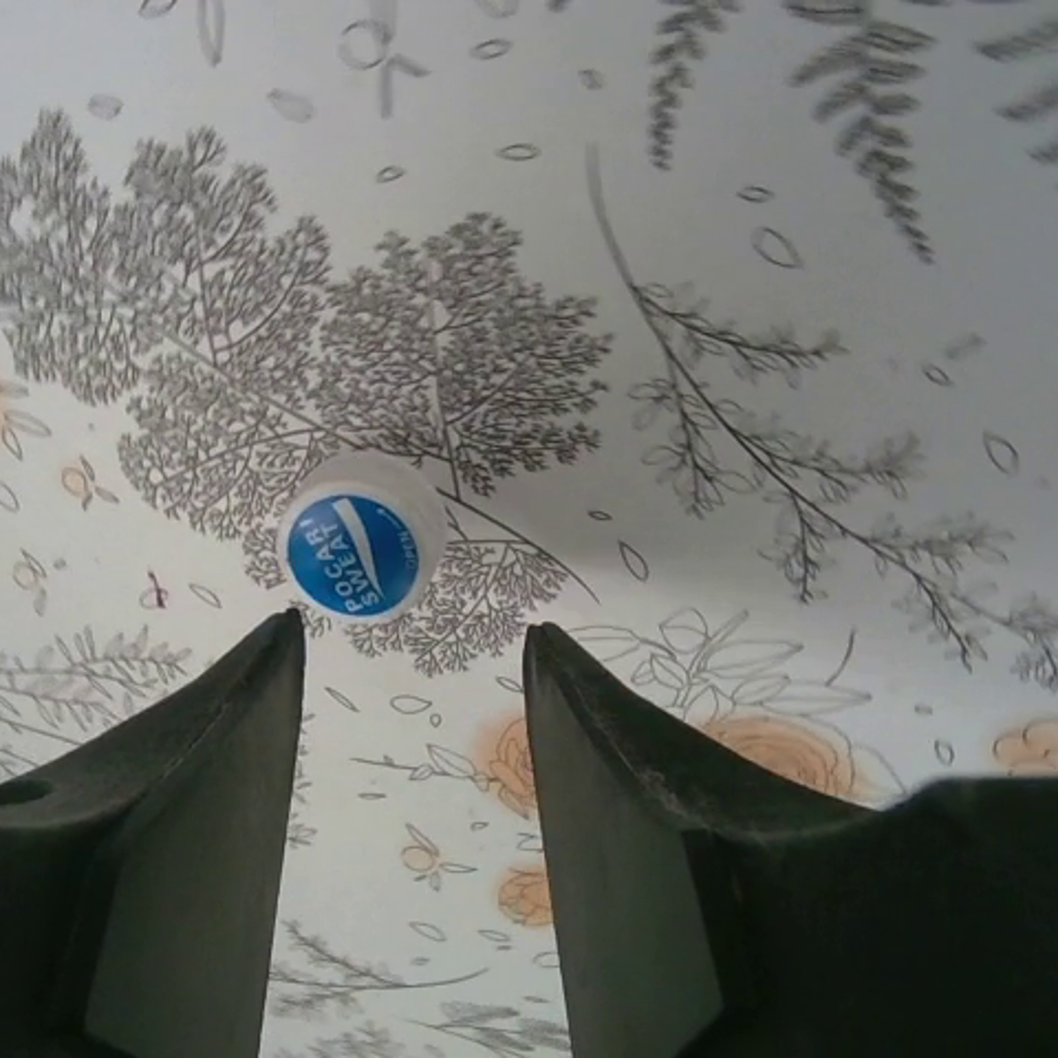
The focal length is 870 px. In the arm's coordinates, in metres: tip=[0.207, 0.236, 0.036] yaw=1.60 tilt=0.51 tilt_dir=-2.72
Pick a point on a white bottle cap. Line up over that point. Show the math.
White bottle cap: pixel (362, 534)
Where the gripper would land: (440, 575)
Error right in the picture ≈ -0.012 m
Error up in the picture ≈ 0.014 m
Picture right, in the arm's axes = (cos(yaw), sin(yaw)) = (cos(1.60), sin(1.60)) = (-0.029, 1.000)
Picture up, in the arm's axes = (-sin(yaw), cos(yaw)) = (-1.000, -0.029)
Move = error right × picture right + error up × picture up = -0.012 × (-0.029, 1.000) + 0.014 × (-1.000, -0.029) = (-0.014, -0.012) m
Target = tip + move = (0.207, 0.236) + (-0.014, -0.012) = (0.193, 0.224) m
Distance to move = √((-0.014)² + (-0.012)²) = 0.018 m
Lined up before moving (within 0.02 m)? 0.018 < 0.02, so yes
